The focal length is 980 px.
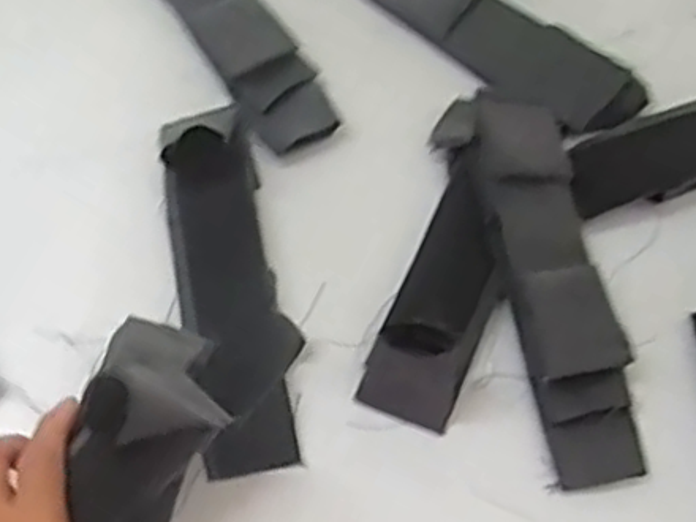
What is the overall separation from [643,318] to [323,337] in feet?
0.515

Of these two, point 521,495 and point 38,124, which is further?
point 38,124

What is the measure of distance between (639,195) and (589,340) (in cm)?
9.4

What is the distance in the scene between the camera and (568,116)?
52.8 cm

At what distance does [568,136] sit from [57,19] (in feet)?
1.111

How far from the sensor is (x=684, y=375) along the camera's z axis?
1.561ft

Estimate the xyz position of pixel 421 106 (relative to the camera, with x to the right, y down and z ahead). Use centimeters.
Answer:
(4.1, -8.5, 54.3)

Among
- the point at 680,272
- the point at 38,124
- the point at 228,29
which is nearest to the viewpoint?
the point at 680,272

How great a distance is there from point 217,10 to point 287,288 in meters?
0.176

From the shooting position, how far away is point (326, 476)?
1.499ft

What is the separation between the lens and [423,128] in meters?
0.537

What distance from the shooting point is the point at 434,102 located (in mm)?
543

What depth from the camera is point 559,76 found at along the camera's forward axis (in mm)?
536

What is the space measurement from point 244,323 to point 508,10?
0.236 metres

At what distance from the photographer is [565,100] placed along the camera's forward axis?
20.86 inches

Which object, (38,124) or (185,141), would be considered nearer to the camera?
(185,141)

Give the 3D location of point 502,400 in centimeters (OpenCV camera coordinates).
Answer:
(7.3, 6.7, 46.9)

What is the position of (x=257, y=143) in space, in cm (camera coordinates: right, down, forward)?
(-5.0, -6.5, 53.5)

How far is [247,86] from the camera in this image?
539 millimetres

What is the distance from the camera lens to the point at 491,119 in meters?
0.501

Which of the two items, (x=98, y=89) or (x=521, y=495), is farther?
(x=98, y=89)

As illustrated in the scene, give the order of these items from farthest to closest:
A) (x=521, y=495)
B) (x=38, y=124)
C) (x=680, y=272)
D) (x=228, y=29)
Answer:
(x=38, y=124) > (x=228, y=29) > (x=680, y=272) > (x=521, y=495)

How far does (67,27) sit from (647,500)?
455 millimetres
